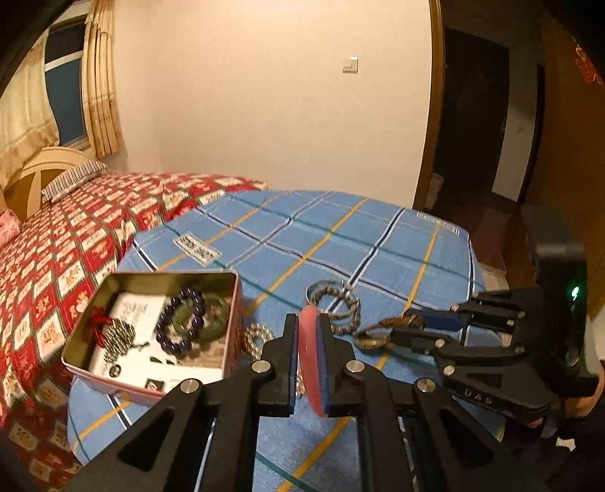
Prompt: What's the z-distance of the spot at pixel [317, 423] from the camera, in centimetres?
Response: ~16 cm

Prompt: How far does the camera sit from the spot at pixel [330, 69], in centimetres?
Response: ~96 cm

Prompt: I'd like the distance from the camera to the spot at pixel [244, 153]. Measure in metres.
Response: ~1.53 m

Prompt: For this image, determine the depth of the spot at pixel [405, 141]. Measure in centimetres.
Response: ~104 cm

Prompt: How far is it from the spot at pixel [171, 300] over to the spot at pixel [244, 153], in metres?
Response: ~1.54 m

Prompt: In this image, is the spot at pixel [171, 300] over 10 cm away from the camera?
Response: yes

